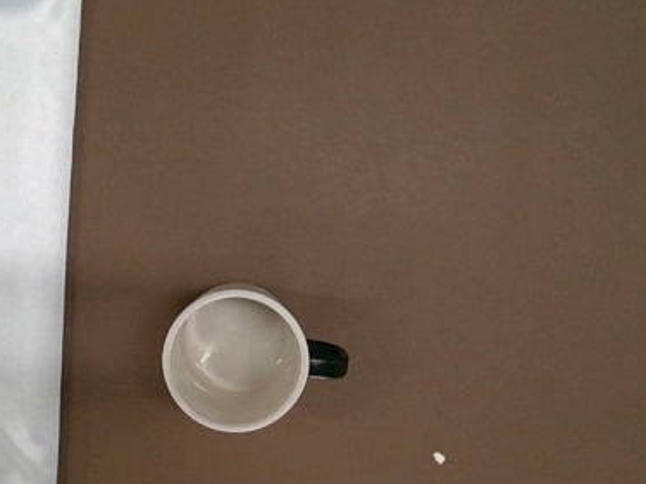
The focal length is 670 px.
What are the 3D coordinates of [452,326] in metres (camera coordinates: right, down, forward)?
(0.100, 0.067, 0.530)

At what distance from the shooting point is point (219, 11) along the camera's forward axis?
0.50 meters

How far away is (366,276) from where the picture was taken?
0.52 meters

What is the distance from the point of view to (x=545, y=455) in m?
0.54

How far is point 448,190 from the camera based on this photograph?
52.5 cm

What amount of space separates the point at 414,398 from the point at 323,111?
23.4 cm

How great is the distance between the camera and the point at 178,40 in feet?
1.64

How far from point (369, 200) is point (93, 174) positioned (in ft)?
0.69

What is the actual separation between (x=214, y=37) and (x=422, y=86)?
160mm

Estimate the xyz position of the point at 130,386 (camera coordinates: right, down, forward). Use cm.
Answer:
(-15.1, 11.3, 50.4)

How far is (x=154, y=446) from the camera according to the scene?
1.665ft

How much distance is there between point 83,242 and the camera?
49.5 centimetres

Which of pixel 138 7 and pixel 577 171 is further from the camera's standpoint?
pixel 577 171

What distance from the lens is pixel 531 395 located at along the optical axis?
539 mm

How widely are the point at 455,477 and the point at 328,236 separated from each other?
220 millimetres

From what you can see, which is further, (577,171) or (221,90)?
(577,171)

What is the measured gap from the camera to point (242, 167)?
507 mm

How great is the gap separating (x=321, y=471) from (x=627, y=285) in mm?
281

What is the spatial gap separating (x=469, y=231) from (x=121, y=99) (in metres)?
0.28

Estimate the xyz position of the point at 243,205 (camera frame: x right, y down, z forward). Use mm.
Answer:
(-61, -27, 508)

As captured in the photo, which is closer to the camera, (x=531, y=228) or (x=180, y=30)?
(x=180, y=30)
